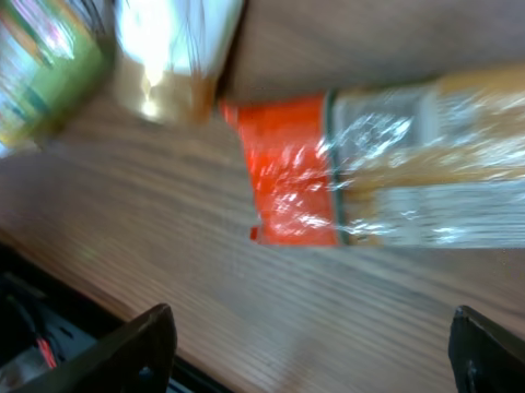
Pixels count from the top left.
<question>If I wanted my jaws lined up with the green packet near column 49, row 47, how far would I slide sideways? No need to be exact. Reply in plain English.</question>
<answer>I'd say 14 centimetres to the left.</answer>
<question>After going 6.1 centimetres forward, am I still short of the green packet near column 49, row 47? Answer yes or no.</question>
<answer>Yes.</answer>
<question>For the green packet near column 49, row 47, give the up-or-down offset from the gripper's boresight in the wrist image. No need to be exact. Reply in plain English.</question>
<answer>Approximately 7 centimetres up.</answer>
